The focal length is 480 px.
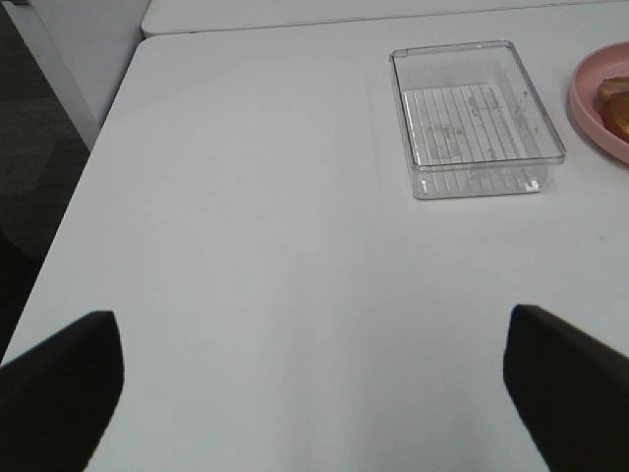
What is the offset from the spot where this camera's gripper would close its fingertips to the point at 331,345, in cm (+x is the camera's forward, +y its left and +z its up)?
(25.6, -1.5, -7.0)

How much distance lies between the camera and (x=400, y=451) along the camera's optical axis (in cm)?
32.5

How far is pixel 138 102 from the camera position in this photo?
0.601 m

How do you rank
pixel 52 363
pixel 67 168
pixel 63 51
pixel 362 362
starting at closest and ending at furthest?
1. pixel 52 363
2. pixel 362 362
3. pixel 63 51
4. pixel 67 168

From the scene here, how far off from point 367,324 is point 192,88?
38.7 cm

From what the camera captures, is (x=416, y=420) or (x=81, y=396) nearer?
(x=81, y=396)

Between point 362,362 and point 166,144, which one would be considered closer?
point 362,362

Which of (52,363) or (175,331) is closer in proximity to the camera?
(52,363)

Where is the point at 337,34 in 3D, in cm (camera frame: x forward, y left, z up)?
(66.4, -3.4, 24.5)

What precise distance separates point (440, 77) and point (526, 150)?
13.8cm

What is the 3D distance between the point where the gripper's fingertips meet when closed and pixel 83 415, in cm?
5.2

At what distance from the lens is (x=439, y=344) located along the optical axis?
0.371 m

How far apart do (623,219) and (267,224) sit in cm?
32.0

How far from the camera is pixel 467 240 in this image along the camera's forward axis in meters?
0.432

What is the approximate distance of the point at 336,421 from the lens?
34.0 centimetres

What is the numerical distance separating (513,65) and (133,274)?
17.16 inches

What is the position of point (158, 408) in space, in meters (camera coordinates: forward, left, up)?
(0.356, 0.112, -0.141)

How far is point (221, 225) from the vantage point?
1.520 ft

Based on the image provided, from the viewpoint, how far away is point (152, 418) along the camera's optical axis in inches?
13.86

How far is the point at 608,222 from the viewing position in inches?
17.07

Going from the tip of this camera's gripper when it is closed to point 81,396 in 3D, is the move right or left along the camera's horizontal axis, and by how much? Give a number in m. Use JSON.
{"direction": "left", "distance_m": 0.047}

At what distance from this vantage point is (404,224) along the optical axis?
1.471 ft

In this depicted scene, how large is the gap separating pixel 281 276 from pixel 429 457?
0.587 ft

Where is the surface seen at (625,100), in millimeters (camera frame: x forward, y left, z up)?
(485, -310, 113)

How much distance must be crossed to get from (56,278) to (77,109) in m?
0.228

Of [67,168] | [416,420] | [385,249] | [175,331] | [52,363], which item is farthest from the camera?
[67,168]

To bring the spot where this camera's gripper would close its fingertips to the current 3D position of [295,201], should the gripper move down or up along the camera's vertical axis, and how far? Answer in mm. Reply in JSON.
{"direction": "up", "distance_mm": 45}
